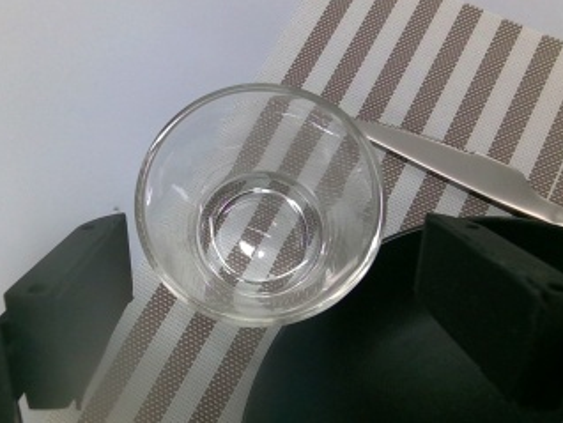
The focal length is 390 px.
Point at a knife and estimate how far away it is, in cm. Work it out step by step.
Location: (477, 172)
Endpoints: (480, 195), (497, 161)
Span in the image = sqrt((497 - 480)**2 + (195 - 161)**2) = 38 px
Real span ~ 2.0 cm
Depth = focal length * real span / span in the image = 390 * 2.0 / 38 = 20.5 cm
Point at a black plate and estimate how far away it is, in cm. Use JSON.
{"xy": [360, 370], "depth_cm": 17.6}
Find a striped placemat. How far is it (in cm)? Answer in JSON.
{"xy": [432, 96], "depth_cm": 20.7}
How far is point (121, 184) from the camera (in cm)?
20.6
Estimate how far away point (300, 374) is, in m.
0.164
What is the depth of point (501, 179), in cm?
19.3
